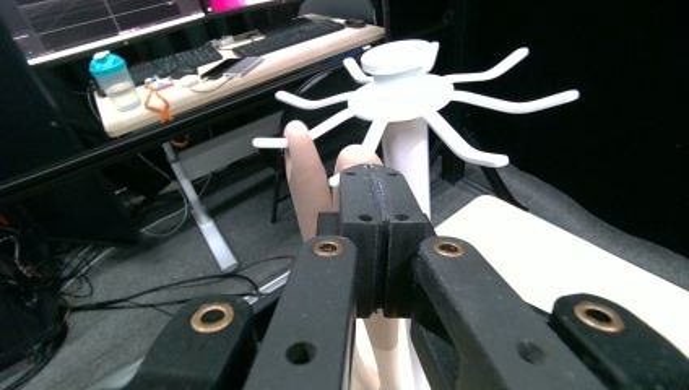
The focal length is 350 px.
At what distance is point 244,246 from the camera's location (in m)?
1.61

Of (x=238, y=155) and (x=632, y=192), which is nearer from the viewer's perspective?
(x=632, y=192)

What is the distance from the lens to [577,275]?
53.8 centimetres

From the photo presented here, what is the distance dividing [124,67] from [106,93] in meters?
0.10

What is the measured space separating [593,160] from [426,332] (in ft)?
4.75

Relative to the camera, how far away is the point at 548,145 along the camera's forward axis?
53.54 inches

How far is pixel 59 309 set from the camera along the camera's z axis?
139.1 cm

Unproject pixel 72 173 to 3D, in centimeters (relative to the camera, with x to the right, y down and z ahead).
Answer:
(-63.8, -5.2, 82.1)

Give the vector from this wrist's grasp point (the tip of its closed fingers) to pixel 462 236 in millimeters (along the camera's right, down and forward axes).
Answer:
(202, 66, 518)

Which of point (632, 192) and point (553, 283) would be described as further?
point (632, 192)

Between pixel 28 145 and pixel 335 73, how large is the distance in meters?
1.04

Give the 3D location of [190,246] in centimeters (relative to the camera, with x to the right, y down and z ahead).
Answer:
(-72.0, 24.0, 165.6)

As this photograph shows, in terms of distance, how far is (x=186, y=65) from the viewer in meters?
1.28

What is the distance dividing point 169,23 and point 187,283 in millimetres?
1101

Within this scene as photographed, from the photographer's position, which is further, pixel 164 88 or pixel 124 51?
pixel 124 51

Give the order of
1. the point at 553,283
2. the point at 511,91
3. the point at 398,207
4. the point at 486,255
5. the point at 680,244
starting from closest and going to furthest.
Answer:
the point at 398,207 → the point at 553,283 → the point at 486,255 → the point at 680,244 → the point at 511,91

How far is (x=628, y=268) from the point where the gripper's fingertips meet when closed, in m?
0.61

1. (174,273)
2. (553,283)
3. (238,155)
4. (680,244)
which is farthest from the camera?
(238,155)

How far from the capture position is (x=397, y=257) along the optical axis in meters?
0.09

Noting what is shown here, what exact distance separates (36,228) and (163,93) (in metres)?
1.08

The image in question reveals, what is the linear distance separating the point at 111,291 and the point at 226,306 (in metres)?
1.78

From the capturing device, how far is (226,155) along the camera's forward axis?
1.69 metres

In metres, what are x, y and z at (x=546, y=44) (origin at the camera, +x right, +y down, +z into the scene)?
(0.680, -0.505, 1.174)

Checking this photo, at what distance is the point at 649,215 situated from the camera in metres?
1.13

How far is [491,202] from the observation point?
69.3 cm

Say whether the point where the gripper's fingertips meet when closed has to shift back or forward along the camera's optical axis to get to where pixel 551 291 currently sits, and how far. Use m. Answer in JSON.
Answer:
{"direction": "forward", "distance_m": 0.409}

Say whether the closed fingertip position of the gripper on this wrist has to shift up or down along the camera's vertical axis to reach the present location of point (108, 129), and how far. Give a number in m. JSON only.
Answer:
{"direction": "up", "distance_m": 0.190}
